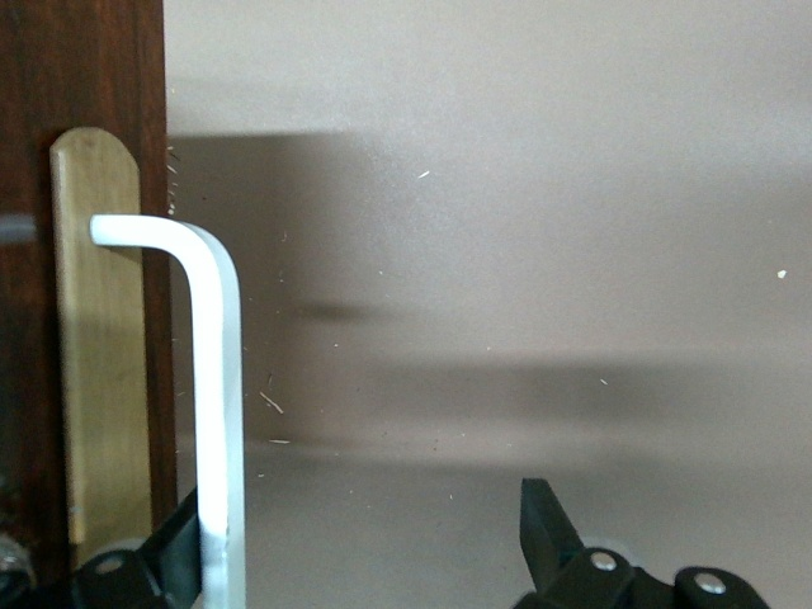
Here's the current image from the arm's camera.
Input: What's the horizontal offset of the white bar handle from the tool tip in this view? Don't use digits.
Output: Left: four centimetres.
Input: In the wrist cam, what up/down offset separates the end effector's pointing axis from the white bar handle? Don't use digits.
Output: Up: eight centimetres.
